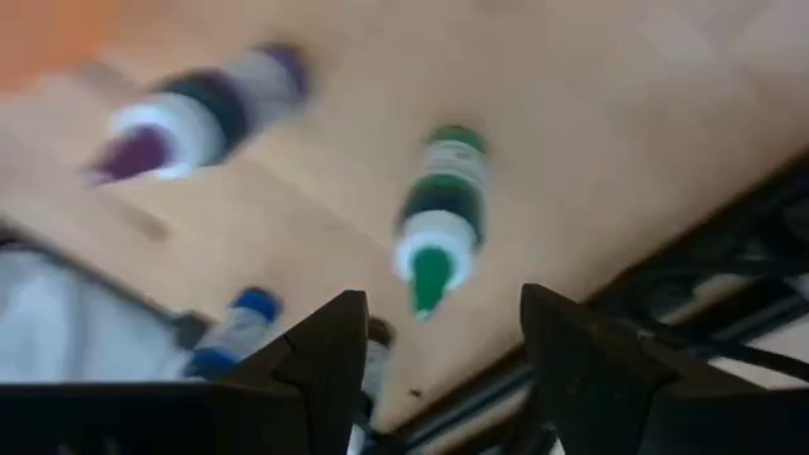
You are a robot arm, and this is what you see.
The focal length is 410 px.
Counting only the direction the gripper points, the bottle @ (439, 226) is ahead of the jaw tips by 42 mm.
